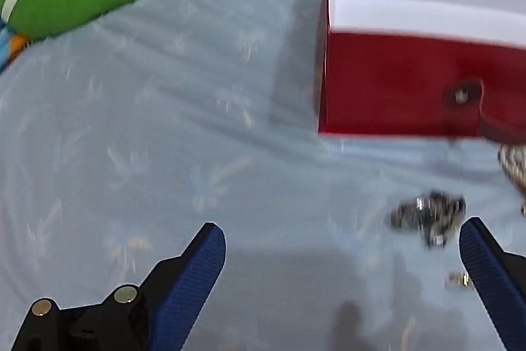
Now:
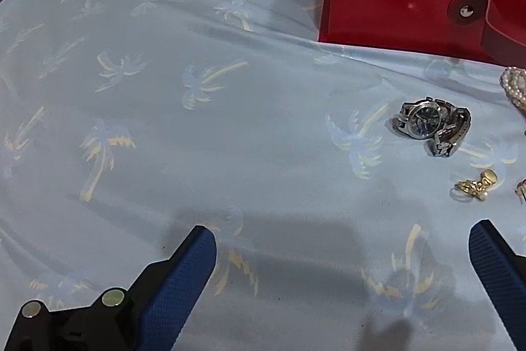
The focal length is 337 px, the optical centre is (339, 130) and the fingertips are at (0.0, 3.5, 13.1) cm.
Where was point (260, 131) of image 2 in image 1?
[267, 235]
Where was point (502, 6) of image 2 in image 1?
[497, 83]
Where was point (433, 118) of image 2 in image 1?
[428, 212]
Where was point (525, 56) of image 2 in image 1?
[521, 136]
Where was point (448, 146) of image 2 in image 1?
[443, 237]
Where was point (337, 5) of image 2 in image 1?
[333, 100]
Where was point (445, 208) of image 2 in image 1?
[440, 299]
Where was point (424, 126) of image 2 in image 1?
[420, 220]
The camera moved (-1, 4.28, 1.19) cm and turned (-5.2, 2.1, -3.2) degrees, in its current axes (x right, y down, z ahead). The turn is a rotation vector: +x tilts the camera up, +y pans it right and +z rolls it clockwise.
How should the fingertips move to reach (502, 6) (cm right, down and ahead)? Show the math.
In image 1: (497, 83)
Lens distortion: too large to triangulate
Depth ≈ 20.6 cm
Right of the camera ≈ 11.5 cm
Down from the camera ≈ -8.7 cm
From the fingertips = (right, down, depth) - fingertips = (11.5, -8.7, 20.6) - (0.0, 3.5, 13.1) = (11.5, -12.2, 7.5) cm
If I closed now, would that point be between the fingertips? no
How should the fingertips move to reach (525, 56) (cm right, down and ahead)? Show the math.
In image 1: (521, 136)
Lens distortion: too large to triangulate
Depth ≈ 19.6 cm
Right of the camera ≈ 12.4 cm
Down from the camera ≈ -4.9 cm
From the fingertips = (right, down, depth) - fingertips = (12.4, -4.9, 19.6) - (0.0, 3.5, 13.1) = (12.4, -8.4, 6.5) cm
If I closed now, would that point be between the fingertips? no
